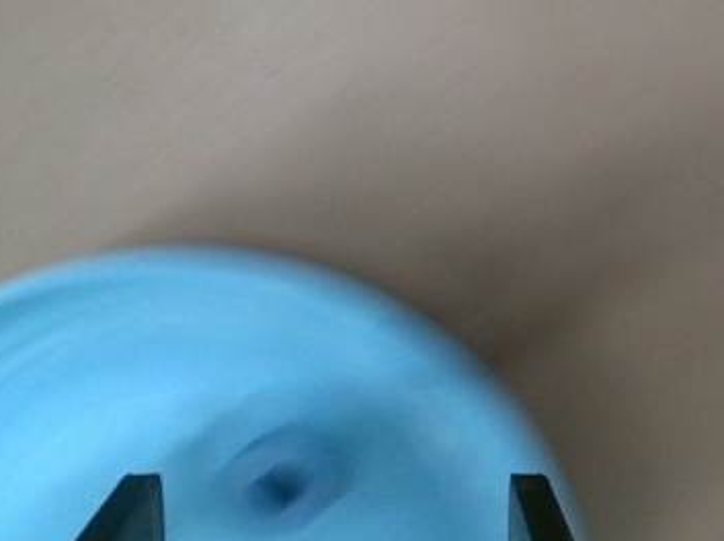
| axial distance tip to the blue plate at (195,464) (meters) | 0.035 |
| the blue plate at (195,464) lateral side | left |
